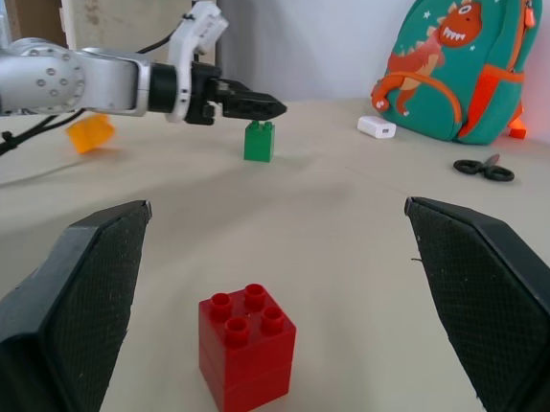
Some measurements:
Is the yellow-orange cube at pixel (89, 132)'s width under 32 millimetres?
no
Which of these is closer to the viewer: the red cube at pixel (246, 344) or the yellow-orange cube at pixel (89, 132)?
the red cube
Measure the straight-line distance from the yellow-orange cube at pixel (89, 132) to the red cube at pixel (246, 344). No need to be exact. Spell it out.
three hundred fifty-six millimetres
